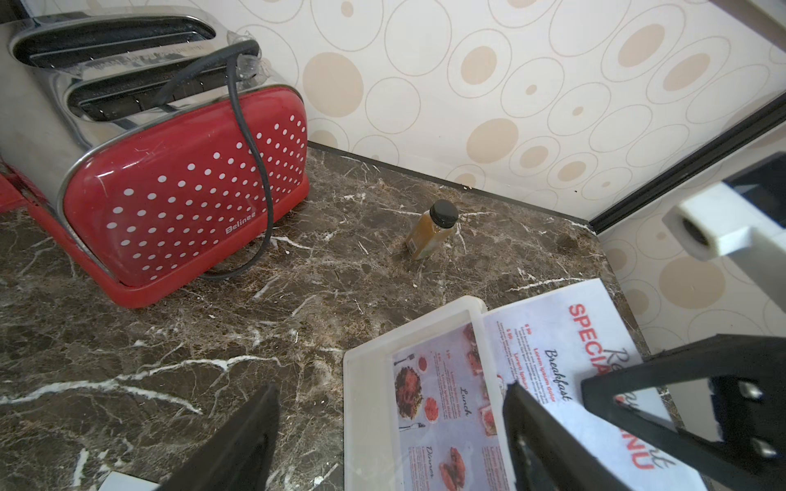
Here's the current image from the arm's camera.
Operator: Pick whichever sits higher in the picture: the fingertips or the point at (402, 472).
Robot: the fingertips
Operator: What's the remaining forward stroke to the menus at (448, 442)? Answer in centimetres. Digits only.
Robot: 5.8
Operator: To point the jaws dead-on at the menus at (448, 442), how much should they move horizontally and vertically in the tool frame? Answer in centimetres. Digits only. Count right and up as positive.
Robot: (4.4, -12.8)
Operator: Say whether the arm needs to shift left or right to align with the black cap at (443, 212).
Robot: right
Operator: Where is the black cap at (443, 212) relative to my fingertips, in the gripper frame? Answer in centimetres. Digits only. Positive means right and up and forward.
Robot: (8.0, -5.6, 32.3)
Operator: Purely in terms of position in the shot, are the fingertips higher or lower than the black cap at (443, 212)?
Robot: lower
